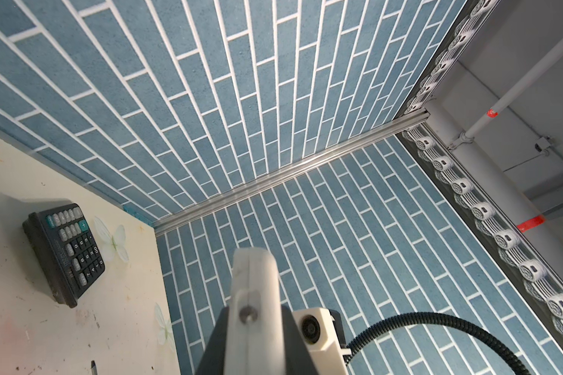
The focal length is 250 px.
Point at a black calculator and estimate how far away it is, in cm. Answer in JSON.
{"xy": [64, 253], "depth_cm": 34.5}
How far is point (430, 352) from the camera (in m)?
0.593
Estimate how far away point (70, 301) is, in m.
0.312
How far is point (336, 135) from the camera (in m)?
0.777
